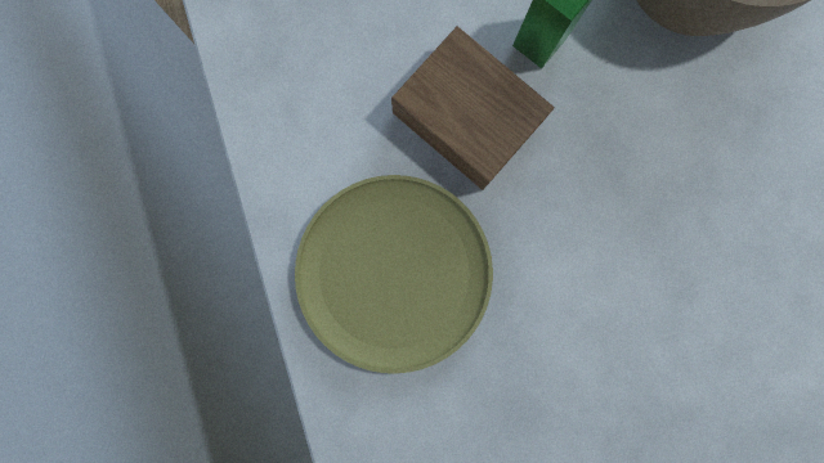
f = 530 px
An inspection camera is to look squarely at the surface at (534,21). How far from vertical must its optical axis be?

About 90 degrees

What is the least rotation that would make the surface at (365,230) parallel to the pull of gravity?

About 90 degrees

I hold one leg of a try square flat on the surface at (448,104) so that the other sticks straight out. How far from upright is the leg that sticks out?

About 0 degrees

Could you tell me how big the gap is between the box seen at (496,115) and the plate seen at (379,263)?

About 0.017 m

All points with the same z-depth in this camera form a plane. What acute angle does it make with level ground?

About 5 degrees

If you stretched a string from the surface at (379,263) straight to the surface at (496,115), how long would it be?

About 0.123 m

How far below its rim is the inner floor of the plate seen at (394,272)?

About 0.008 m

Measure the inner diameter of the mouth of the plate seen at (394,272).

About 0.125 m

